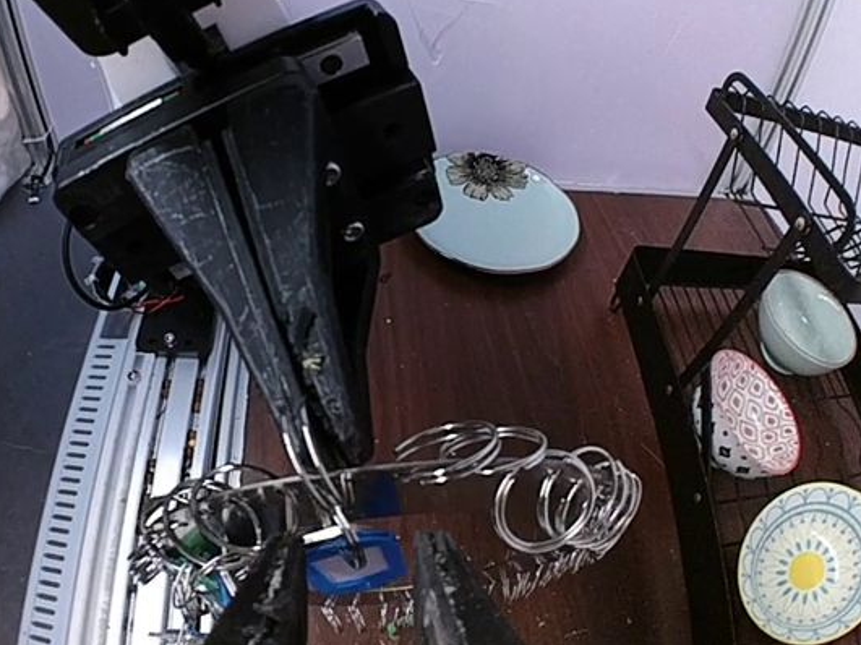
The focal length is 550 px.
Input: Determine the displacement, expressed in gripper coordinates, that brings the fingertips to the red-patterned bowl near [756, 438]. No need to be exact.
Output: 0.32 meters right / 0.18 meters down / 0.20 meters forward
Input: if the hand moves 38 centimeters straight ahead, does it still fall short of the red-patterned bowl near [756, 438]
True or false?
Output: false
